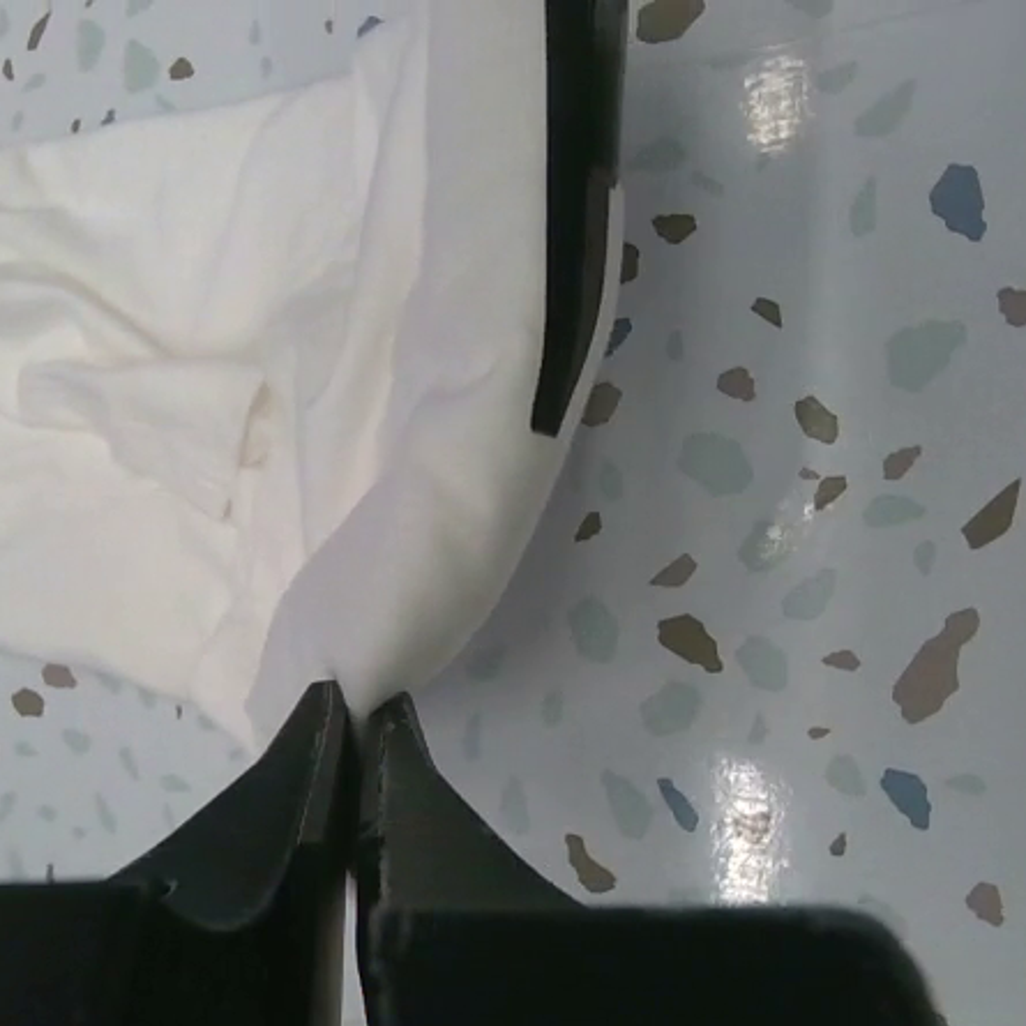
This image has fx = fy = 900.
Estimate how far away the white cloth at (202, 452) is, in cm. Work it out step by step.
Physical span: about 22.9 cm
Edges: (178, 117), (222, 724)
Apparent span = sqrt((222 - 178)^2 + (724 - 117)^2) = 609 px
Depth = focal length * physical span / apparent span = 900 * 22.9 / 609 = 33.8 cm
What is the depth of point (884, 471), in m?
0.227
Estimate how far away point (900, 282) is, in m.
0.225
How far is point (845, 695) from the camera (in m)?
0.232
